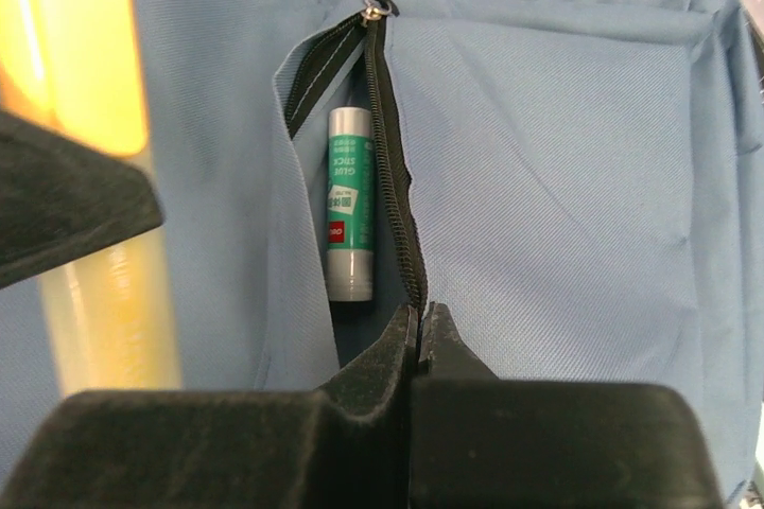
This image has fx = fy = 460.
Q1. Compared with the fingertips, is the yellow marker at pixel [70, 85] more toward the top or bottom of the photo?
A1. The yellow marker at pixel [70, 85] is nearer the top of the photo than the fingertips.

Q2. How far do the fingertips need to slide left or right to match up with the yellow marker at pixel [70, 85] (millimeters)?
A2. Close to 62 mm left.

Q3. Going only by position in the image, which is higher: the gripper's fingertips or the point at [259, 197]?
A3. In the image, the point at [259, 197] appears higher than the gripper's fingertips.

